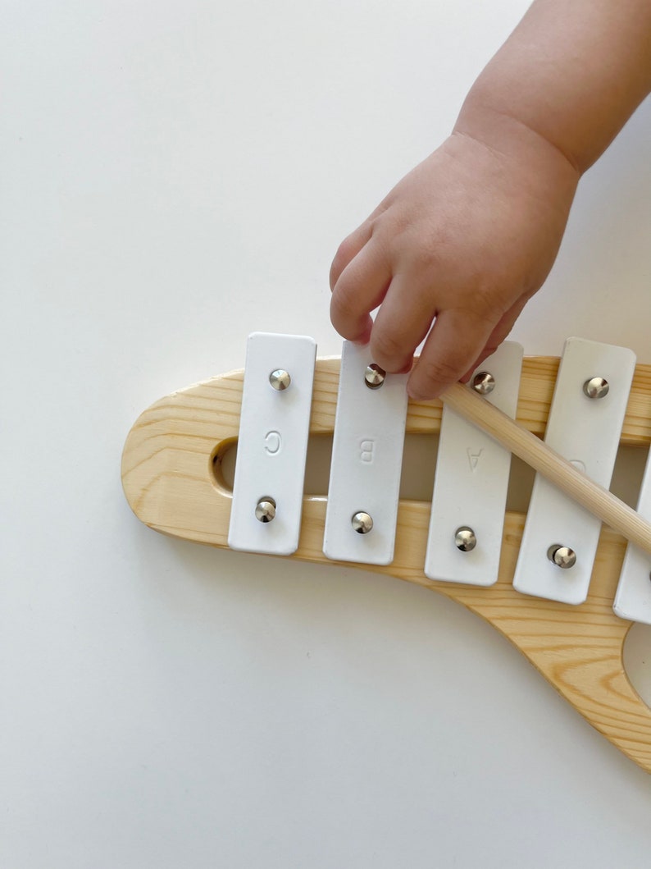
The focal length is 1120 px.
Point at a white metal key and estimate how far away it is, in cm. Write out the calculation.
Position in the image: (589, 453)
Endpoints: (547, 596), (602, 346)
Apparent span = √((602 − 547)² + (596 − 346)²) = 256 px
Physical span ≈ 8.4 cm
Distance = focal length × physical span / apparent span = 1120 × 8.4 / 256 = 36.8 cm
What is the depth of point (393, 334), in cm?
34.4
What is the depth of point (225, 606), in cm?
40.2
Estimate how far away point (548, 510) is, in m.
0.370
